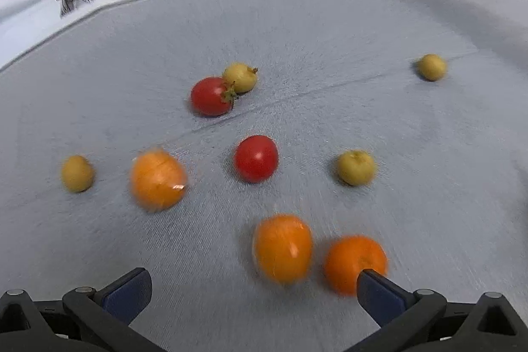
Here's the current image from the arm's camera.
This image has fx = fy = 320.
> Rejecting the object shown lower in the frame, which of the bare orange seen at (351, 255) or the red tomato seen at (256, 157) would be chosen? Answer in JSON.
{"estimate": "the red tomato"}
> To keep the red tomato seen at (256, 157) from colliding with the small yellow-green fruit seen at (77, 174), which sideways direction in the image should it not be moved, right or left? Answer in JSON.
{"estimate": "left"}
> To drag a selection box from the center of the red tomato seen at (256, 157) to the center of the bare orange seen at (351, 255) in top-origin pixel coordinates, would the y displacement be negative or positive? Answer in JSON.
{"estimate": "positive"}
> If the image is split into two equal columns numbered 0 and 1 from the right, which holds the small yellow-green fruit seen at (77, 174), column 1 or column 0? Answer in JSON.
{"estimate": "column 1"}
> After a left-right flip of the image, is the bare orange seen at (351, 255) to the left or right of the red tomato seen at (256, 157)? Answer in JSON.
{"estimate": "left"}
